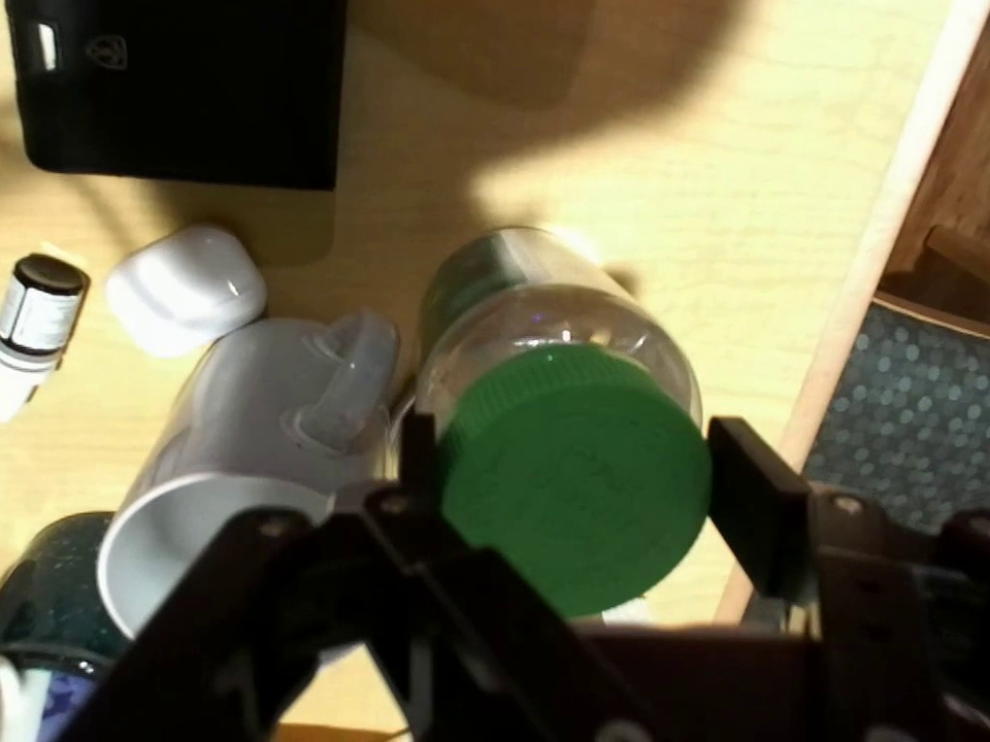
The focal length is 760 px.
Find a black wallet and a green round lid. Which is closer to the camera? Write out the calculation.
Black wallet: pixel (179, 89), depth ≈ 25.5 cm
Green round lid: pixel (573, 451), depth ≈ 14.9 cm
Depths: 14.9 < 25.5
Closer to the camera: green round lid
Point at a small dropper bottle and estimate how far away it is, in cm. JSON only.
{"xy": [46, 284], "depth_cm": 29.1}
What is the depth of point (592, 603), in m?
0.16
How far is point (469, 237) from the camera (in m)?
0.31
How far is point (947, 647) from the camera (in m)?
0.12
